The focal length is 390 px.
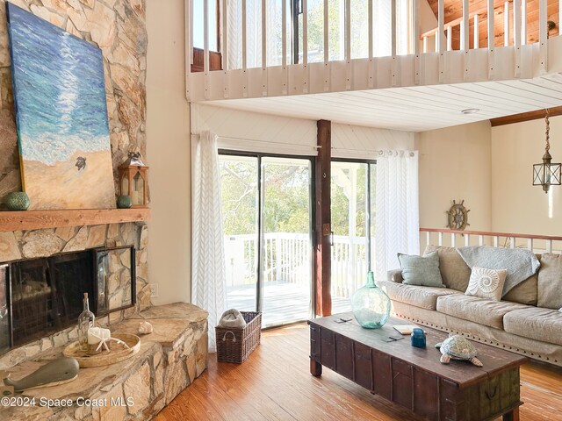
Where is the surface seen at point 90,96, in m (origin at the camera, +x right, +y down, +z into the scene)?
(-1.38, -0.83, 2.83)

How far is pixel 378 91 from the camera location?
351 cm

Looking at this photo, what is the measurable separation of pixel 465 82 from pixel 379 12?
2.52m

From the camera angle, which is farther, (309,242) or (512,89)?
(309,242)

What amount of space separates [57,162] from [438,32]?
312 cm

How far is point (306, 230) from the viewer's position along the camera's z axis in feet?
15.7

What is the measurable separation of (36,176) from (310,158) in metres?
3.08

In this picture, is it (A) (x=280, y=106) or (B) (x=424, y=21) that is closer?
(A) (x=280, y=106)

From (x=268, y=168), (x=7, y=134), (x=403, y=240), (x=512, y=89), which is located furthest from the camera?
(x=403, y=240)

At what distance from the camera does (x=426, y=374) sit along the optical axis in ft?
7.53

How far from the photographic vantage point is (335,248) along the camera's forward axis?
516 cm

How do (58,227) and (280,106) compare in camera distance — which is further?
(280,106)

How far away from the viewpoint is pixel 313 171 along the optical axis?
4.82m

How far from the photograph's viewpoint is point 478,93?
11.8 feet

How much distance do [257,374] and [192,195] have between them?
5.83ft

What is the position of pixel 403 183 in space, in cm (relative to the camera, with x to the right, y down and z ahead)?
(169, -37, 536)

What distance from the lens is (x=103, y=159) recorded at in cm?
292

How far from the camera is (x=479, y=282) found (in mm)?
3963

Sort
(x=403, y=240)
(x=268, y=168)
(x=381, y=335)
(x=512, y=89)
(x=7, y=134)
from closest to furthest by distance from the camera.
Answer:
1. (x=7, y=134)
2. (x=381, y=335)
3. (x=512, y=89)
4. (x=268, y=168)
5. (x=403, y=240)

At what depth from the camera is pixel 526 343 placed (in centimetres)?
326

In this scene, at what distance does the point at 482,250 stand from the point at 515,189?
8.43ft

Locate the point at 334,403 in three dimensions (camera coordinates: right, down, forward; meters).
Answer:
(0.39, 1.40, 2.83)

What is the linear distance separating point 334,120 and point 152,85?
7.20 ft
